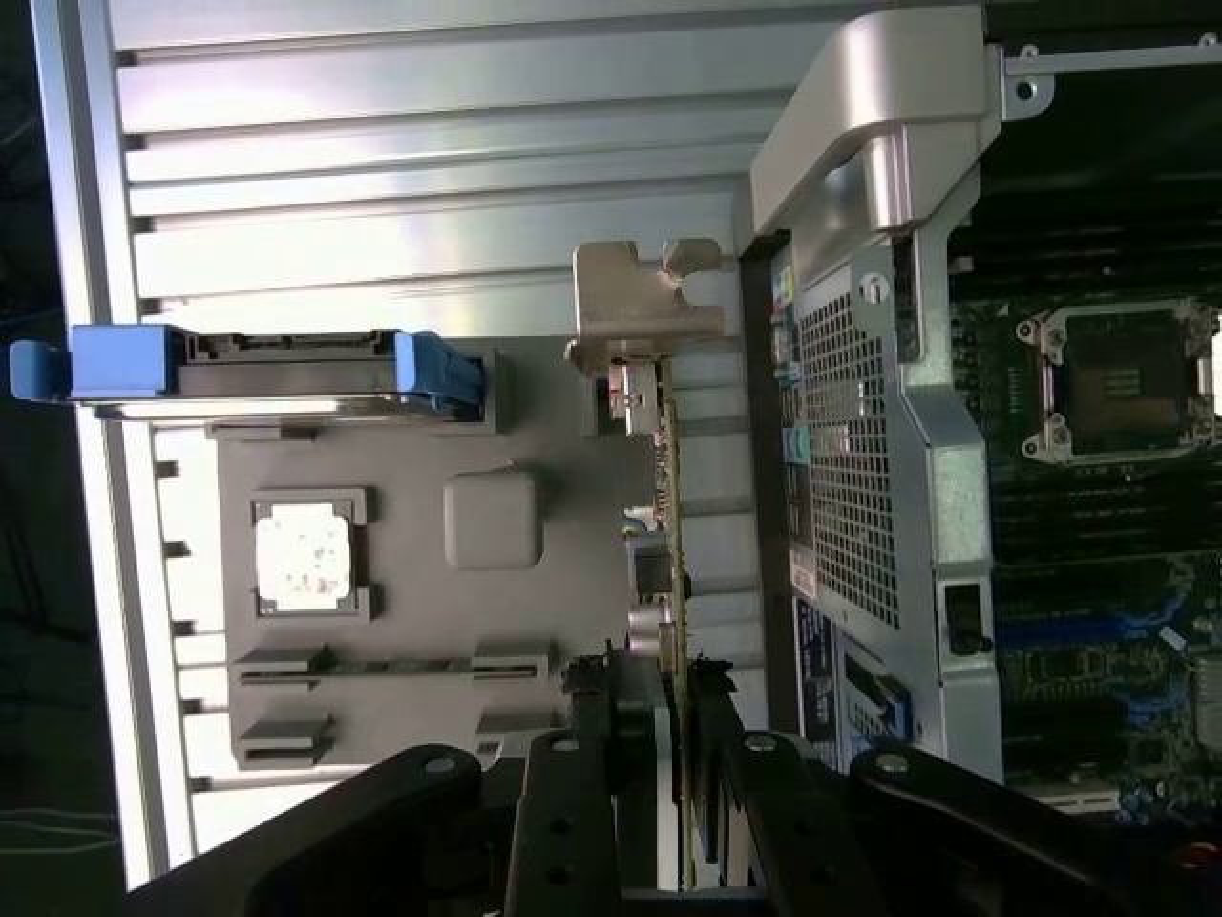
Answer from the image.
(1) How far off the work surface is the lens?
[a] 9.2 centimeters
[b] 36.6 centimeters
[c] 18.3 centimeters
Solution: [b]
